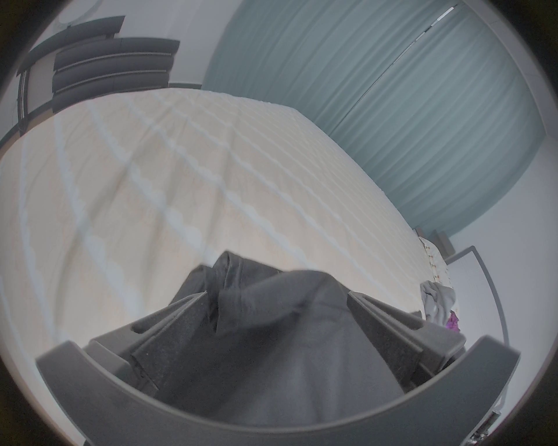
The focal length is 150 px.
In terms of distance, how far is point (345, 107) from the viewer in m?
1.008

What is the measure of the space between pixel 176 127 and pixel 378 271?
491 millimetres

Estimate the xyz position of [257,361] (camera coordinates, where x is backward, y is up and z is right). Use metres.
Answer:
(-0.097, -0.115, -0.017)

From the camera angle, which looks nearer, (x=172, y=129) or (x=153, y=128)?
(x=153, y=128)

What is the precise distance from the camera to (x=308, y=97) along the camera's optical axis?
1075 mm

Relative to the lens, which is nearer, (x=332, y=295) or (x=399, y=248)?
(x=332, y=295)

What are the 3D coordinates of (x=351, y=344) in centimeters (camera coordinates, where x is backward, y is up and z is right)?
(-14.5, -15.3, 9.2)

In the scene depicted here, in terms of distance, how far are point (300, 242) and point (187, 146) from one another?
0.221 metres

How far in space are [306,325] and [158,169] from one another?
0.801ft

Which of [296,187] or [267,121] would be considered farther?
[267,121]

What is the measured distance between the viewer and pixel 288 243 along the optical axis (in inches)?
7.68

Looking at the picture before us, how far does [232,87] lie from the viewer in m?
1.253

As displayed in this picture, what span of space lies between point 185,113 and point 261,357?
1.318 feet

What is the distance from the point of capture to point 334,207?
0.327 metres

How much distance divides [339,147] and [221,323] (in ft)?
3.584

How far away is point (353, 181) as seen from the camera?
57.5 cm

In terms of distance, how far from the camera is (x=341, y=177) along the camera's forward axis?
49.6 centimetres

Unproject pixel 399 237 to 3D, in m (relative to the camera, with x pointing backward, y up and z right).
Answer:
(-0.552, -0.067, 0.533)

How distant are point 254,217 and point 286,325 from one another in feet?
0.415

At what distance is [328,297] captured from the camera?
0.156 metres

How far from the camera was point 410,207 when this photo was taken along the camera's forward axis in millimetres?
1186

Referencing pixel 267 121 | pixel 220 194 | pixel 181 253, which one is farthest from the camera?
pixel 267 121

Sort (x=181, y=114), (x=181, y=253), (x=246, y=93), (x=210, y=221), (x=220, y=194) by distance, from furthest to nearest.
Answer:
(x=246, y=93) > (x=181, y=114) > (x=220, y=194) > (x=210, y=221) > (x=181, y=253)
